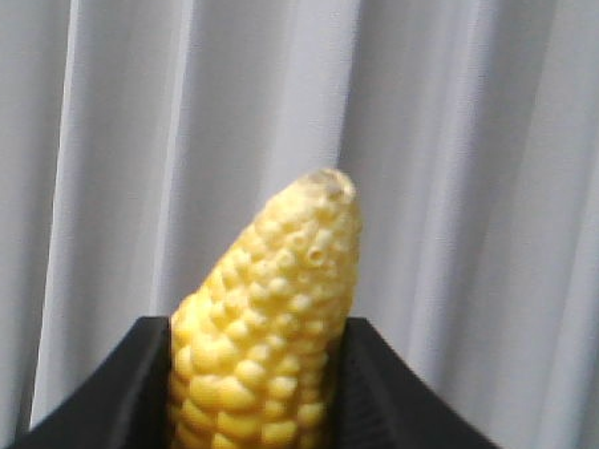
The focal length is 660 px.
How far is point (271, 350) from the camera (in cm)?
9.2
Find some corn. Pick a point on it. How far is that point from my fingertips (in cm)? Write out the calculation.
Where the fingertips would meet: pixel (255, 369), depth ≈ 12.0 cm
Corn: pixel (256, 335), depth ≈ 9.3 cm
Forward = object depth - fingertip depth = 9.3 - 12.0 = -2.7 cm
Right of the fingertips ≈ 0.0 cm
Down from the fingertips ≈ -1.2 cm
Straight-line distance = sqrt(forward^2 + right^2 + down^2) = sqrt((-2.7)^2 + 0.0^2 + (-1.2)^2) = 3.0 cm
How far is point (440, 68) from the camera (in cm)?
57.9
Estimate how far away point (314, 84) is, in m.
0.602
